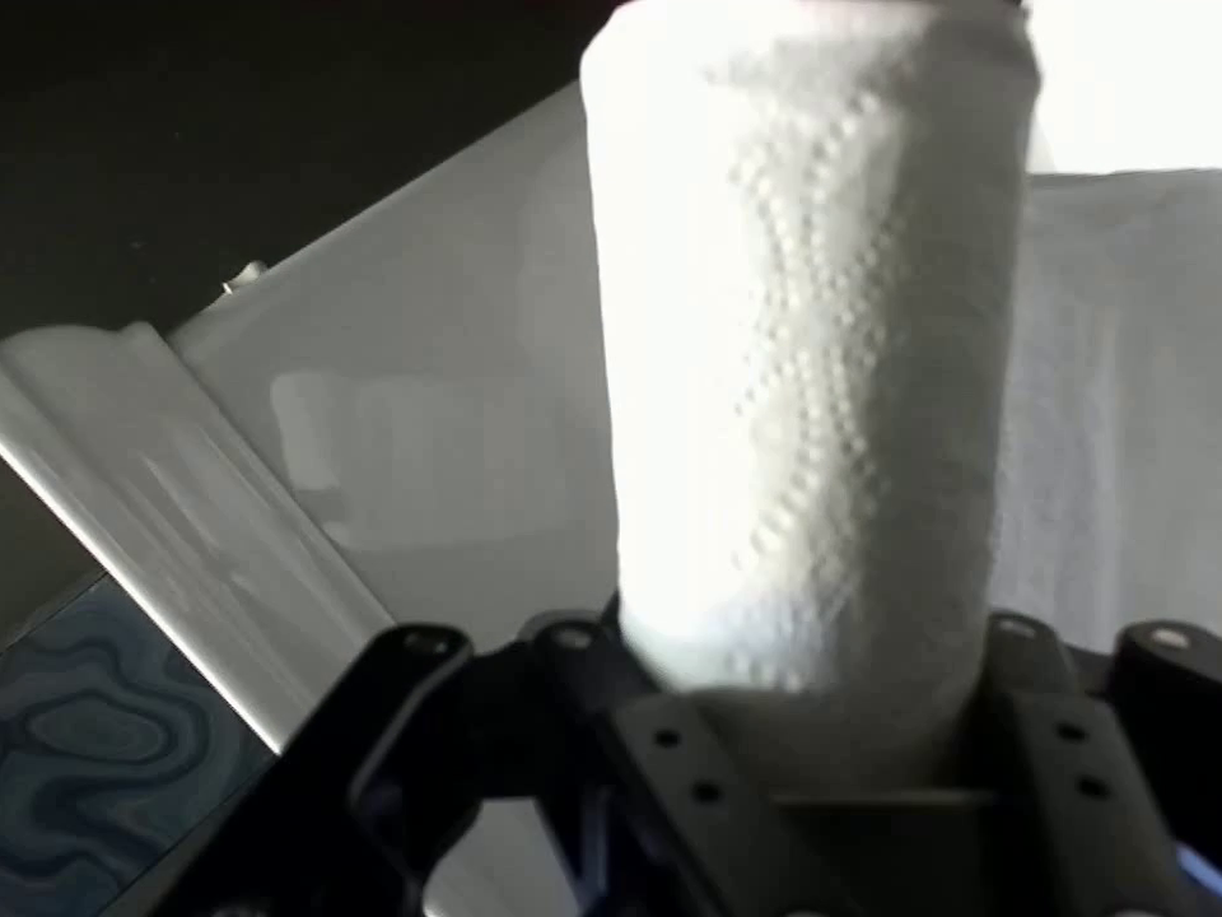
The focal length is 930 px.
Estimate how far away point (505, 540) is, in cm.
41.4
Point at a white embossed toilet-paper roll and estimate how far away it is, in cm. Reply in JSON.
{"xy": [808, 125], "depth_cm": 10.4}
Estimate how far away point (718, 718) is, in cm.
12.0
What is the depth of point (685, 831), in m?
0.08
